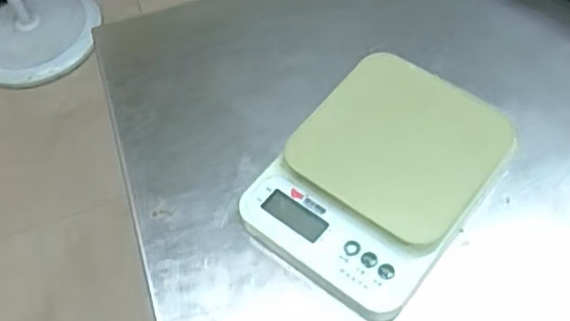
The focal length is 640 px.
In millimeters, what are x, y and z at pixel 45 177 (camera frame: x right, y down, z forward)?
(-625, 46, 1671)

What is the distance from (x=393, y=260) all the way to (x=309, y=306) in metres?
0.07

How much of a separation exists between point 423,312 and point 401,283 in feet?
0.09

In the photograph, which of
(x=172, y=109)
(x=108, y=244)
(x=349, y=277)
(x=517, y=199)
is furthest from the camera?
(x=108, y=244)

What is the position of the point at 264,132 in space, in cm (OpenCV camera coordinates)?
(-1.7, -2.4, 54.9)

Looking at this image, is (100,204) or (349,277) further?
(100,204)

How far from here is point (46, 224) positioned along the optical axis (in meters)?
1.58

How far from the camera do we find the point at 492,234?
0.50m

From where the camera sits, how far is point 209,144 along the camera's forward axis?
21.80 inches

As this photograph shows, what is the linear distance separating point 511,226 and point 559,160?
0.251 feet

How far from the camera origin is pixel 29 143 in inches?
68.25

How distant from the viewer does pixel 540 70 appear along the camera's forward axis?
1.943 feet

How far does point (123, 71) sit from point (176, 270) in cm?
21.0

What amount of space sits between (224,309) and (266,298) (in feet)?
0.11

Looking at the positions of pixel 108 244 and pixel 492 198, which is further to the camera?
pixel 108 244

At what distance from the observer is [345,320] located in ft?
1.55

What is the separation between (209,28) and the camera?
61.9 centimetres

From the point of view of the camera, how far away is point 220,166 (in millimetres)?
541

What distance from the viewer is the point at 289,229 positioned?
48.7cm

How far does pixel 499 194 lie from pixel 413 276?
4.39 inches

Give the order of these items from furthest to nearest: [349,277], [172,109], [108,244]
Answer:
[108,244] > [172,109] > [349,277]

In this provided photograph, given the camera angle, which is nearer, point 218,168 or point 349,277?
point 349,277

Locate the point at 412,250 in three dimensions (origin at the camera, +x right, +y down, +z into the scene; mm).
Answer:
(92, 65, 464)
